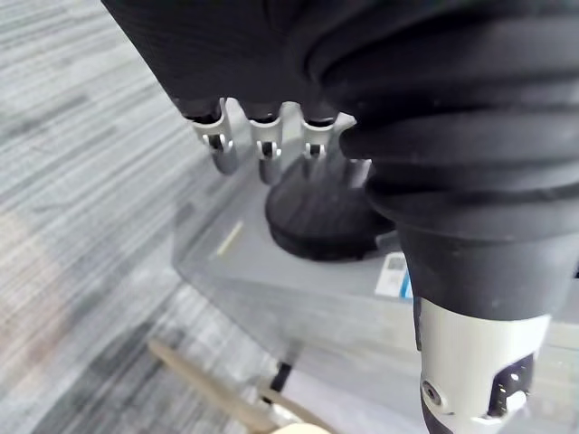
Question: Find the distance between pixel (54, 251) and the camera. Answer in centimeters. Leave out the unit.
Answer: 50.6

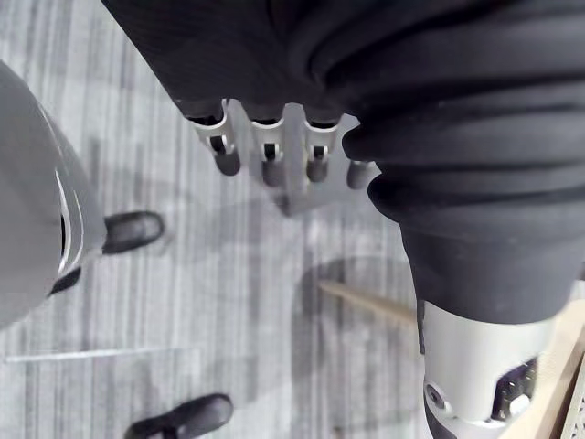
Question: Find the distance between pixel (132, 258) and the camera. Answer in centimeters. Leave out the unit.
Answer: 52.6

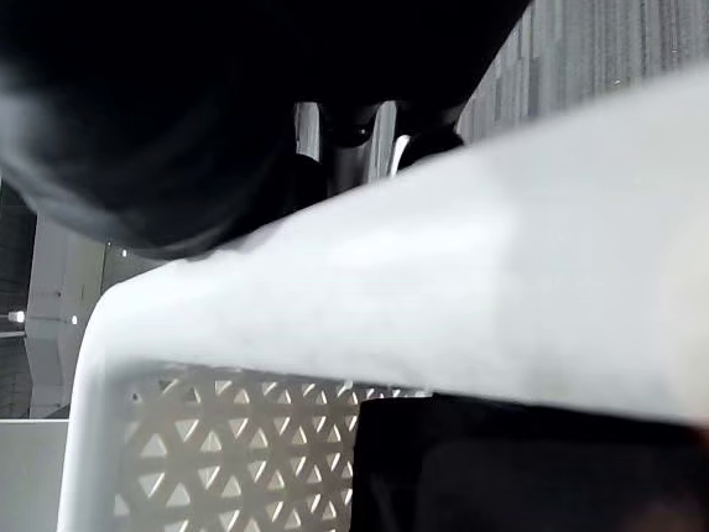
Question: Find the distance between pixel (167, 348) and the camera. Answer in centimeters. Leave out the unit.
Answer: 10.3

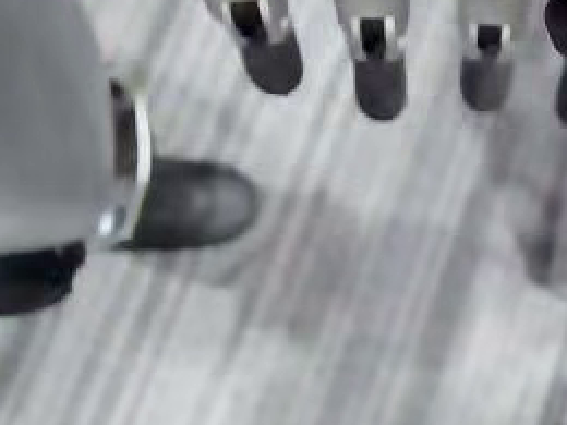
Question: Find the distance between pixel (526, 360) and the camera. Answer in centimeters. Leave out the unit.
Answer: 55.8

